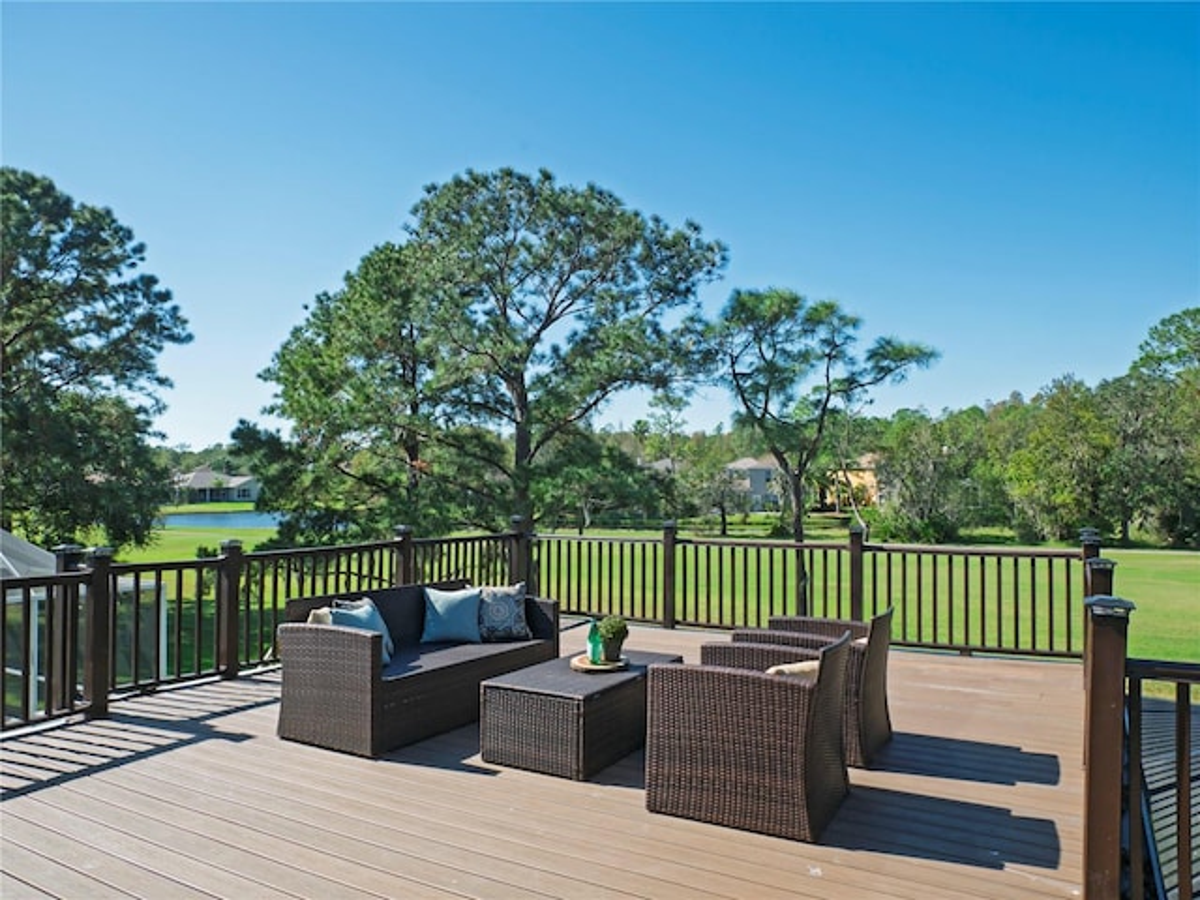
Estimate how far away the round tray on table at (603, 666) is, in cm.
397.3
